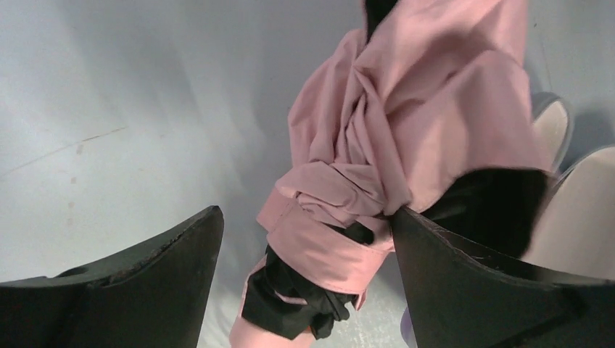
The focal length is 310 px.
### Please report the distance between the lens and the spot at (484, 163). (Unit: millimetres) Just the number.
134

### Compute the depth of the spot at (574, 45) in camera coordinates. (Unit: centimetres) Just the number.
21.4

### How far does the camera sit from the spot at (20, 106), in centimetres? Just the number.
17.7

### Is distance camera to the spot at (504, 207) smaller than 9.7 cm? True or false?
false

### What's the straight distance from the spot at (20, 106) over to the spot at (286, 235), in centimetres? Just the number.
16.9

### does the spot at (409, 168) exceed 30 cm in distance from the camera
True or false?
false

